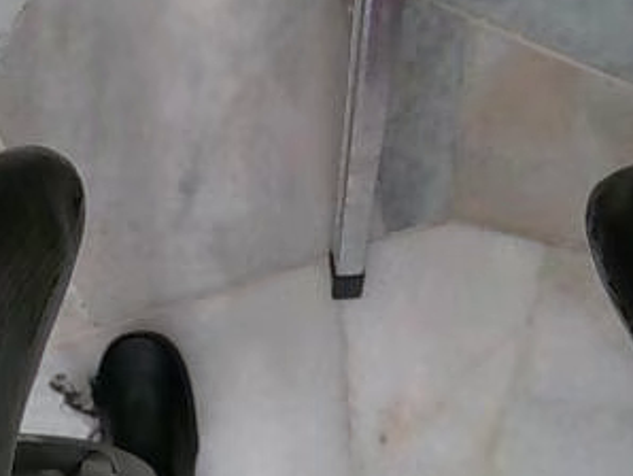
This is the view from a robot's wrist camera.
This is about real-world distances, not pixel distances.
Find the distance between the spot at (194, 79) and the spot at (83, 421).
Approx. 26.8 cm.
what depth is the marble floor seen at (194, 83) at
Approx. 63.3 cm.
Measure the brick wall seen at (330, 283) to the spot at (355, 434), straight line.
No brick wall in this image.
What is the depth value of the spot at (529, 317)?
Approx. 65.5 cm.
